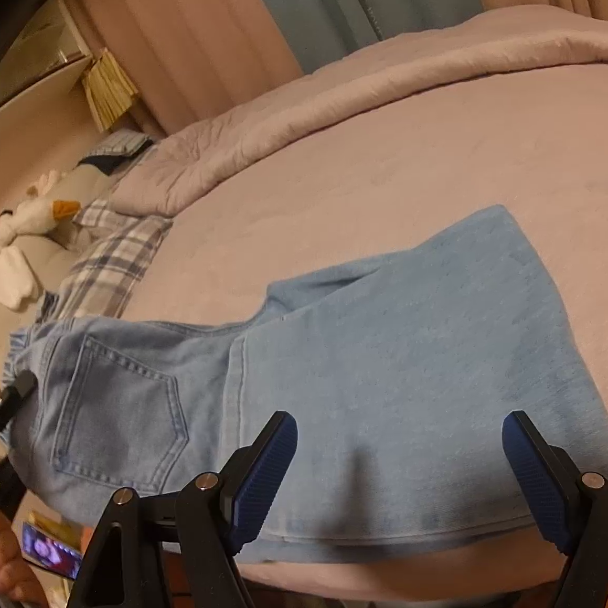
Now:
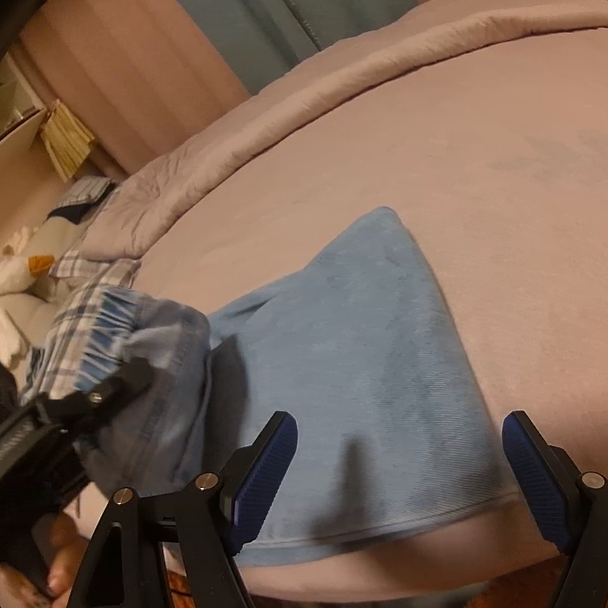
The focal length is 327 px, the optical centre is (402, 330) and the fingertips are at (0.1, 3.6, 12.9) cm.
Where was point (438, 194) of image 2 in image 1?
[535, 203]
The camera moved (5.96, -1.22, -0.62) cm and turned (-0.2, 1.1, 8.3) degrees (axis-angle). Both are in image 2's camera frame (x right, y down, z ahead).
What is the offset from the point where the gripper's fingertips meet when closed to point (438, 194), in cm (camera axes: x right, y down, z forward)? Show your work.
In image 1: (535, 203)
Lens distortion: too large to triangulate
Depth ≈ 23.9 cm
Right of the camera ≈ 2.8 cm
Down from the camera ≈ -10.6 cm
Offset = (right, down, depth) - fingertips = (2.8, -10.6, 23.9) - (0.1, 3.6, 12.9) = (2.7, -14.2, 11.0) cm
Is that point where the fingertips would close? no
